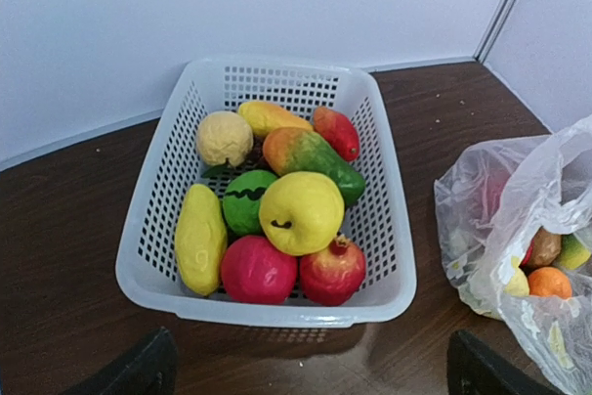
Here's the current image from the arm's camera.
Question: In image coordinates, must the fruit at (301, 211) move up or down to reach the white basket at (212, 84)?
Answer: up

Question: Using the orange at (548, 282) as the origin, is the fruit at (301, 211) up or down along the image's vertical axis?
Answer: up

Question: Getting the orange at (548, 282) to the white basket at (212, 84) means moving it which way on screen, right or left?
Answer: left

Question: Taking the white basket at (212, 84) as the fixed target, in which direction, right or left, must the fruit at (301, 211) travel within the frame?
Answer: left

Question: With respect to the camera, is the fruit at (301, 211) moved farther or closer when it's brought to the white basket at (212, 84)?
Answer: farther

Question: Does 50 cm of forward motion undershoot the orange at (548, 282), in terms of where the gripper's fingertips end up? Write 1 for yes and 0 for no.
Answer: 0

